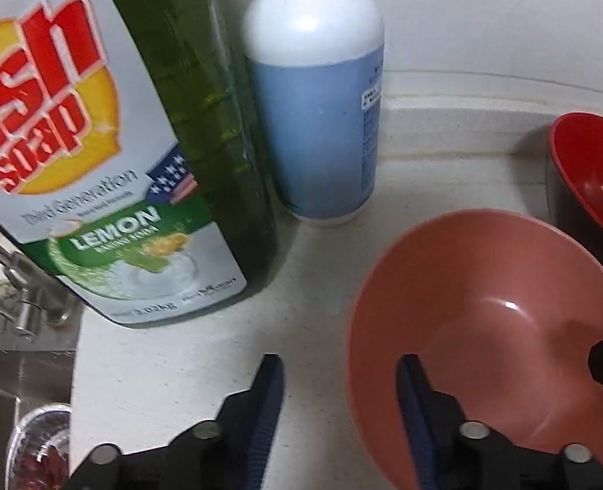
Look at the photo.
How much farther away does the spot at pixel (x=142, y=212) sit than the green dish soap bottle at (x=72, y=112)? Reply in plain English.
0.035m farther.
How much farther away does the spot at pixel (x=305, y=301) sit than the white-and-blue pump bottle at (x=315, y=95)? Reply in plain English.
0.057m farther.
How much farther away does the spot at pixel (x=79, y=332) sit than the spot at pixel (x=430, y=334)? Reply in plain English.
0.055m farther.
Please report the distance between the lens and the pink bowl at (x=495, y=338). Reply in plain English.
Maybe 0.145m.
Need depth of the spot at pixel (x=342, y=452) from the camera. Reply in plain English.
Depth: 0.139m.
what depth is the spot at pixel (x=475, y=417) at
Reply in plain English.
0.130m, roughly.
